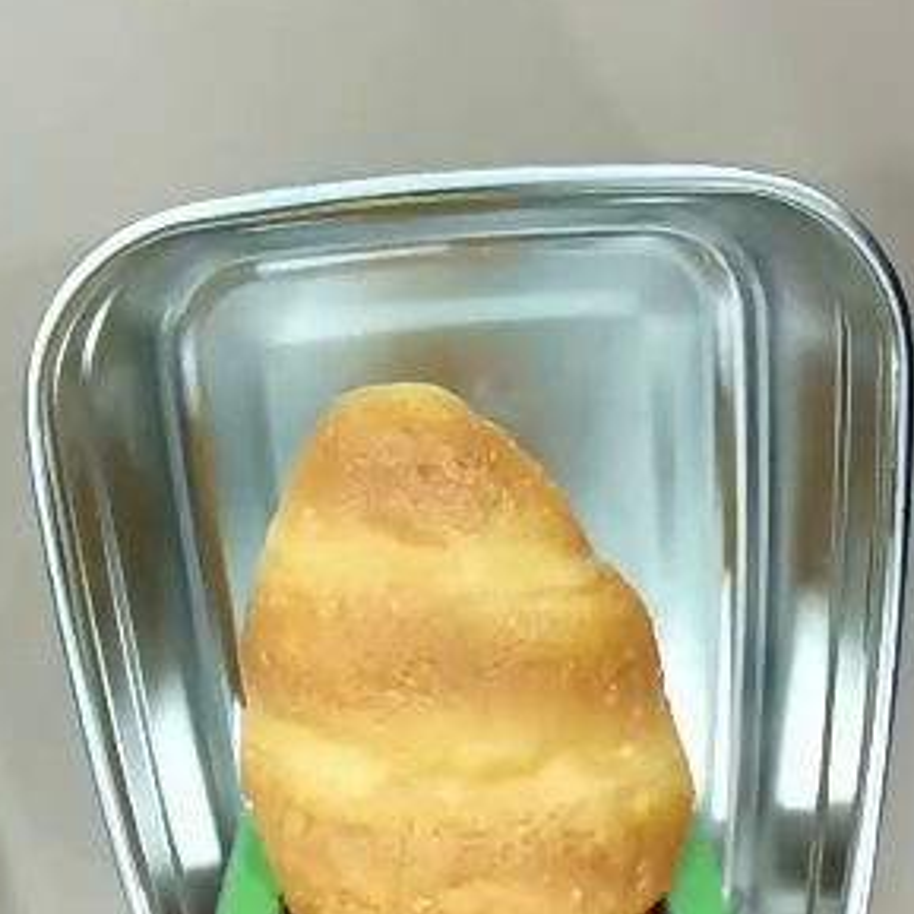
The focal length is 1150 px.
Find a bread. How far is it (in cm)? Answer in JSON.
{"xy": [463, 760], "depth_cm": 11.2}
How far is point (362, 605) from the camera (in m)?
0.113
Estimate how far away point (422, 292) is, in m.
0.202
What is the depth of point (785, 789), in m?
0.217
